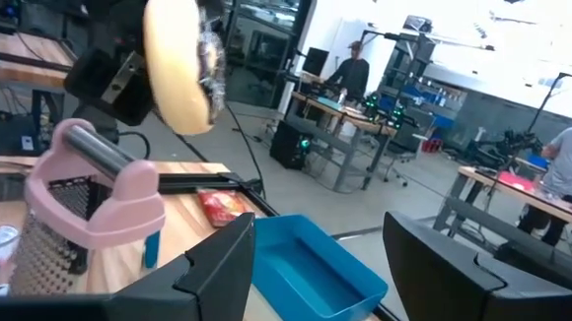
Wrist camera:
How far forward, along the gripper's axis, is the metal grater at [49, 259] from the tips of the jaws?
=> approximately 13.0 centimeters
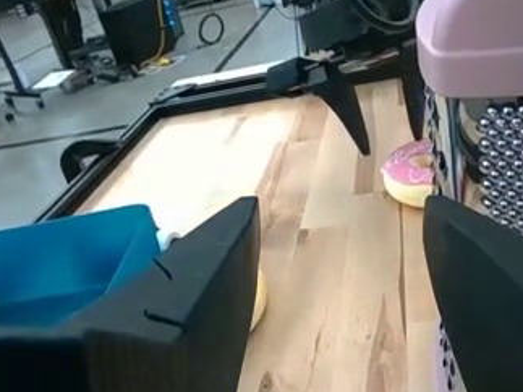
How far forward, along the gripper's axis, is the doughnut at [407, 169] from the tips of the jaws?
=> approximately 30.8 centimeters
